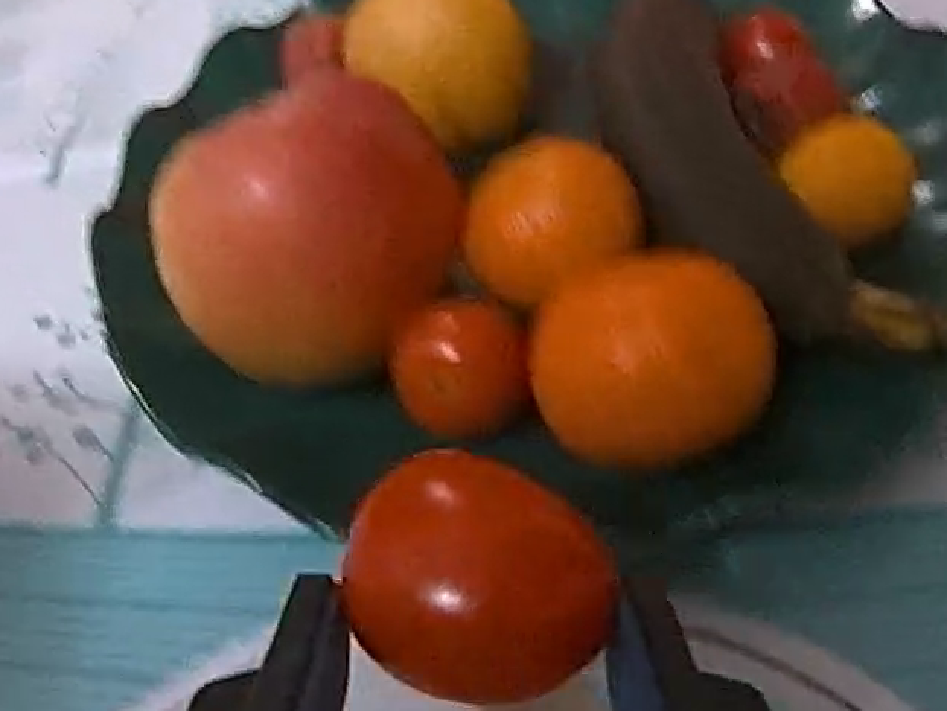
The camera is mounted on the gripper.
- To bring the camera into contact with one of the orange at (551, 207) or the large red tomato at (475, 585), which needs less travel?
- the large red tomato
- A vertical line sweeps across the photo from left to right. Which does it reach last, the large red tomato at (475, 585) or the apple at (306, 221)?
- the large red tomato
- If the large red tomato at (475, 585) were pushed directly away from the apple at (306, 221), would it move to the right or left in the image?
- right
- Suppose someone stood far beyond both objects, looking straight back toward the camera. Which would be nearer to them, the orange at (551, 207) or the large red tomato at (475, 585)?
- the orange
